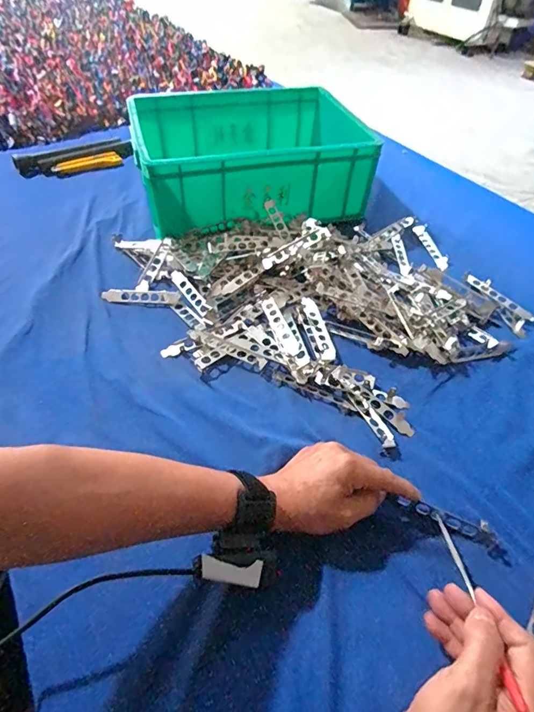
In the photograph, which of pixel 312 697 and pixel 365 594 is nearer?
pixel 312 697

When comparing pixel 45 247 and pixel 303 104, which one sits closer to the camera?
pixel 45 247

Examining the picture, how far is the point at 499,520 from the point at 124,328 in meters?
0.521

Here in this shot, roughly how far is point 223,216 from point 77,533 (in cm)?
59.5

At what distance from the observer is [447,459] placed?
1.576 ft

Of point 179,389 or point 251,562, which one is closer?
point 251,562

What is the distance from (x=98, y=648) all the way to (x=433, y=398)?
1.443 feet

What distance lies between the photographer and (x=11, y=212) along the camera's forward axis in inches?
31.92

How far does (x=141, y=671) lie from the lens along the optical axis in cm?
34.6

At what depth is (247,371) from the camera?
0.555 m

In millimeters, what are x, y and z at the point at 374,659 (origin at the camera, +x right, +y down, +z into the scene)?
(87, 248, 349)

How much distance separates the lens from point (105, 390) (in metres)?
0.528

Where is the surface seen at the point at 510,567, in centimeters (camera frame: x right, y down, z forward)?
(22.9, 19.9, 40.2)

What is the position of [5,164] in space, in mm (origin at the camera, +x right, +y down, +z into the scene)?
(-575, -422, 940)

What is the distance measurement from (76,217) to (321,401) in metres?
0.595

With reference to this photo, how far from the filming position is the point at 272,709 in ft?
1.087

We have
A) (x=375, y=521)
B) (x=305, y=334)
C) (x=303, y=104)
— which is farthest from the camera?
(x=303, y=104)

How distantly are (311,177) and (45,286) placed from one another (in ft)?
1.545

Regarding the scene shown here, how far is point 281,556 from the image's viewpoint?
39.4 cm

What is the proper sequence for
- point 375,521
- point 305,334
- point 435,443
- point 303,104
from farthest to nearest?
point 303,104 > point 305,334 > point 435,443 > point 375,521

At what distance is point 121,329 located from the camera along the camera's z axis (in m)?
0.617

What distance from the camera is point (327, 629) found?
36.4 cm

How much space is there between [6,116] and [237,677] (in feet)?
4.151
